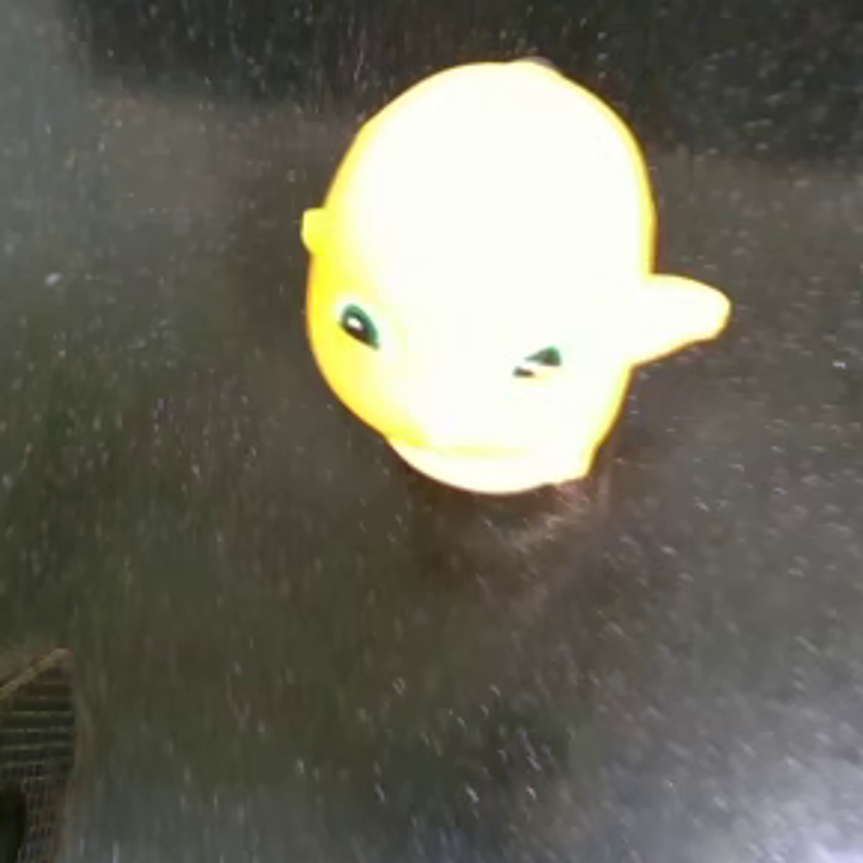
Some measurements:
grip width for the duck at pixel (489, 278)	67 millimetres
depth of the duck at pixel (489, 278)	147 millimetres
